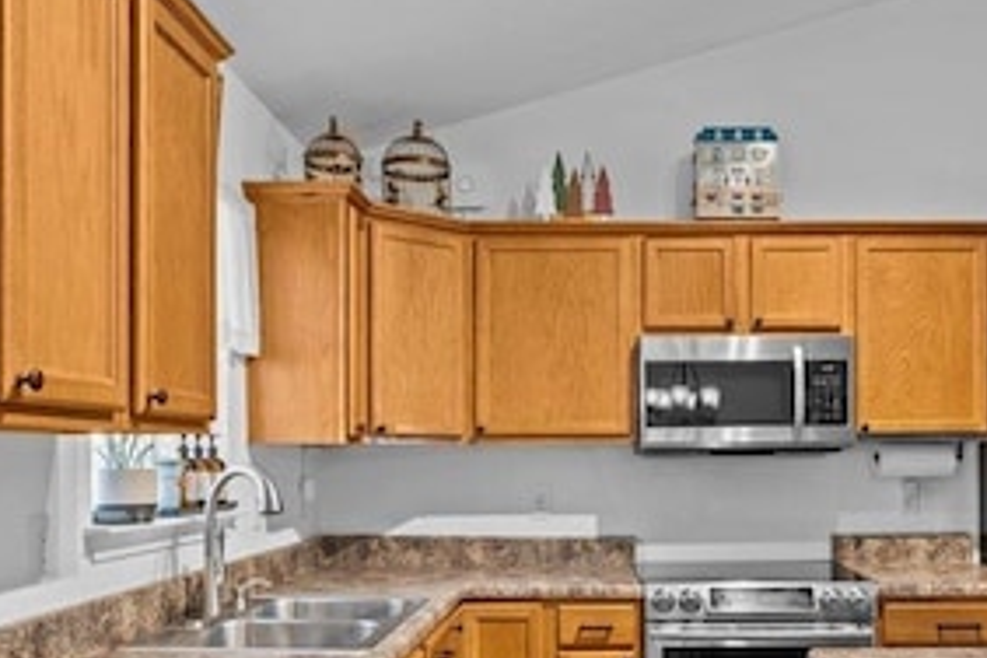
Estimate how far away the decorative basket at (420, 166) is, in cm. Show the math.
Edge pixels: (416, 121), (416, 209)
True size ≈ 31.1 cm
Apparent size = 209 − 121 = 88 px
Focal length ≈ 1190 px
Depth = focal length × true size ÷ apparent size = 1190 × 31.1 ÷ 88 = 420.6 cm
